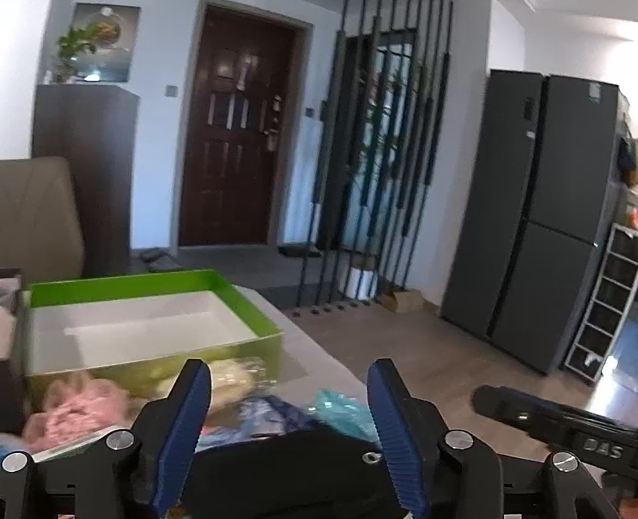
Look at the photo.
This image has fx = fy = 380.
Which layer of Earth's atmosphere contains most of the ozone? The stratosphere
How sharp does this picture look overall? Somewhat soft and grainy
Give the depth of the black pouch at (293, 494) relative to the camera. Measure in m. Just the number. 0.20
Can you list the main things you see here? I can see an open box, assorted items on a table, gripper jaws, a door, a tall dark refrigerator, a plant and a rack with shelves.
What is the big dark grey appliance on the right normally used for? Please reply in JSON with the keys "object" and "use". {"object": "refrigerator", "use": "keeping food and drinks cold"}
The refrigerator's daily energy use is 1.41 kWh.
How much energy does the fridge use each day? 1.41 kWh
